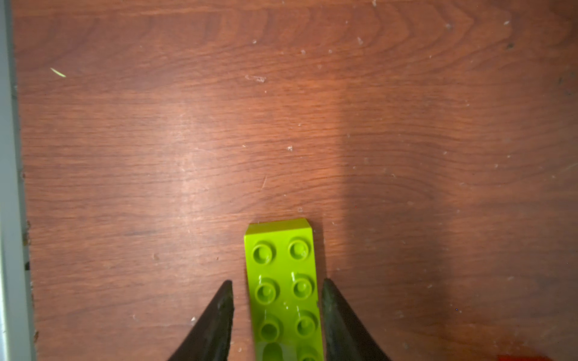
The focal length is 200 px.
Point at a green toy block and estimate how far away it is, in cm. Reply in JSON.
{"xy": [280, 254], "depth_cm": 9.2}
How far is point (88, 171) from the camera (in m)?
0.104
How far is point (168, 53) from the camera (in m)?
0.103
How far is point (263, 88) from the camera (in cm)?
10.5
